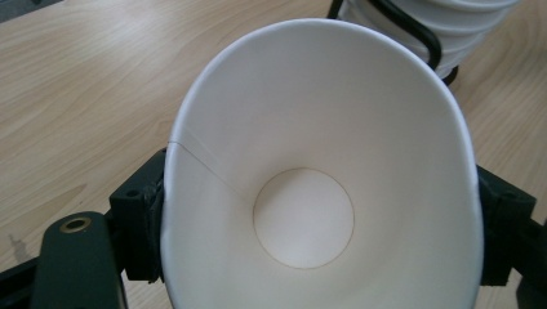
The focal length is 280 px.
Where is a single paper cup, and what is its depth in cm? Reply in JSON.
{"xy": [310, 187], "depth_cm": 15.0}
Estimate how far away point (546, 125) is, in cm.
29.6
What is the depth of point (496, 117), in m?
0.292
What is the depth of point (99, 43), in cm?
26.9
